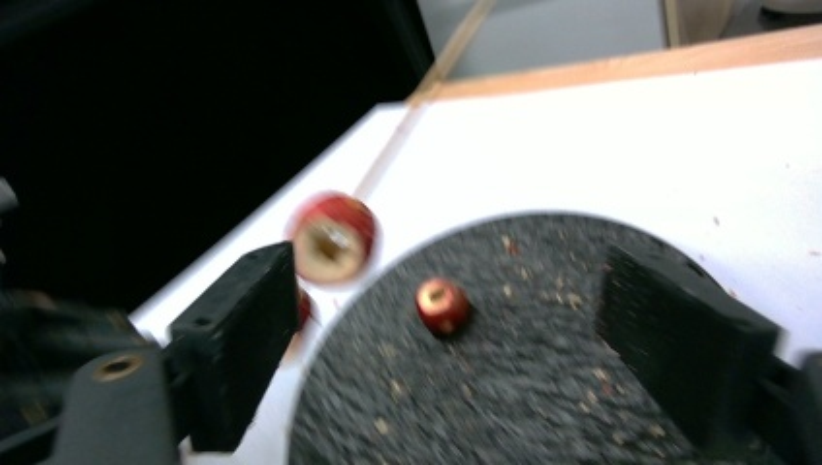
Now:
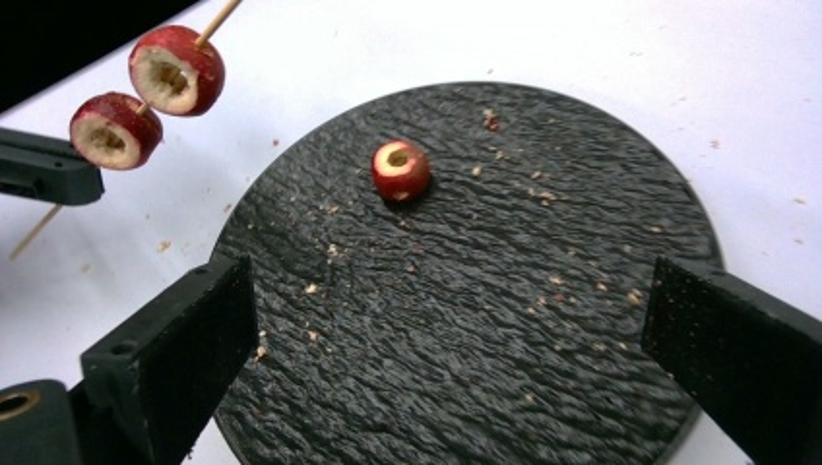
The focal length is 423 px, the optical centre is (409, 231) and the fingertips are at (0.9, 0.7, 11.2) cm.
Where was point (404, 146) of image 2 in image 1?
[440, 282]
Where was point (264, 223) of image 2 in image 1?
[335, 375]
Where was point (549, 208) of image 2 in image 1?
[579, 310]
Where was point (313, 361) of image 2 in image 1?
out of view
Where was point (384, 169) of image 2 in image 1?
[427, 306]
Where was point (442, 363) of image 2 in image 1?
out of view
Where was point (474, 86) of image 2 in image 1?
[489, 220]
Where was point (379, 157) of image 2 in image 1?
[420, 297]
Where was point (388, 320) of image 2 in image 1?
[454, 442]
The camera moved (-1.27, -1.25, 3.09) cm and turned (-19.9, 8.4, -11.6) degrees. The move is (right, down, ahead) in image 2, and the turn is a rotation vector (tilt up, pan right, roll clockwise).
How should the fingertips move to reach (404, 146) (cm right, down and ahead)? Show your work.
In image 1: (440, 282)
Lens distortion: small
With the camera's turn undone = (440, 282) rotated by (19.9, -8.4, 11.6) degrees = (382, 133)
Disparity in x = 382 − 404 = -22 px
Pixels from centre = 382 − 409 = -27 px
Depth = (focal length × move right − pixels from centre × move ahead) / disparity = (423 × (-1.27) − (-27) × 3.09) / (-22) = (-537.21 − (-83.43)) / (-22) = -453.78 / (-22) = 20.6 cm
Right of the camera = (x − centre x) × depth / focal length = (404 − 409) × 20.6 / 423 = -0.2 cm
Down from the camera = (y − centre y) × depth / focal length = (146 − 231) × 20.6 / 423 = -4.1 cm
Offset = (right, down, depth) − fingertips = (-0.2, -4.1, 20.6) − (0.9, 0.7, 11.2) = (-1.1, -4.8, 9.4) cm
Between the fingers? no
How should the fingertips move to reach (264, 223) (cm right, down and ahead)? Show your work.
In image 1: (335, 375)
Lens distortion: small
With the camera's turn undone = (335, 375) rotated by (19.9, -8.4, 11.6) degrees = (261, 202)
Disparity in y = 202 − 223 = -21 px
Pixels from centre = 202 − 231 = -29 px
Depth = (focal length × move down − pixels from centre × move ahead) / disparity = (423 × (-1.25) − (-29) × 3.09) / (-21) = (-528.75 − (-89.61)) / (-21) = -439.14 / (-21) = 20.9 cm
Right of the camera = (x − centre x) × depth / focal length = (264 − 409) × 20.9 / 423 = -7.2 cm
Down from the camera = (y − centre y) × depth / focal length = (223 − 231) × 20.9 / 423 = -0.4 cm
Offset = (right, down, depth) − fingertips = (-7.2, -0.4, 20.9) − (0.9, 0.7, 11.2) = (-8.1, -1.1, 9.7) cm
Between the fingers? no
